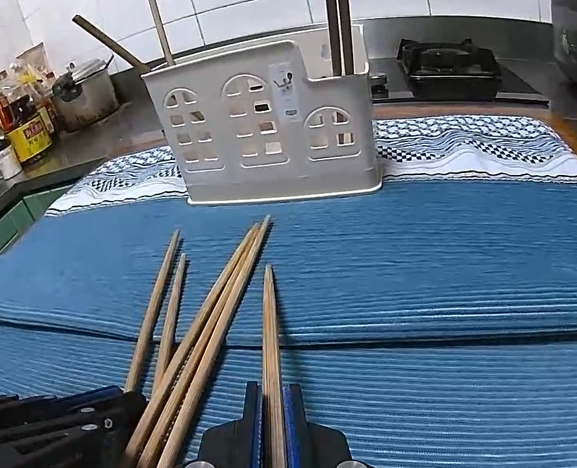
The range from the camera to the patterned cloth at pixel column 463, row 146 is 15.2in.
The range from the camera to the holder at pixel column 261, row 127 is 13.0in.
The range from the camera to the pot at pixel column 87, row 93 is 40.8in.
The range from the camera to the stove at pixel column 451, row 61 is 29.4in.
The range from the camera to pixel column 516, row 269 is 8.9in.
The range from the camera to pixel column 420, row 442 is 6.4in.
